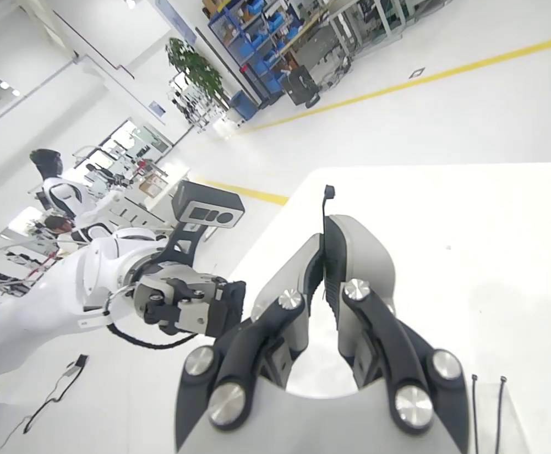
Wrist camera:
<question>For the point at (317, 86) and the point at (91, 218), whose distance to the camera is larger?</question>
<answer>The point at (317, 86)</answer>
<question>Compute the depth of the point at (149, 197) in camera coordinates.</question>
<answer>About 9.8 feet</answer>
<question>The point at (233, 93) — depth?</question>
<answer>About 16.5 feet</answer>
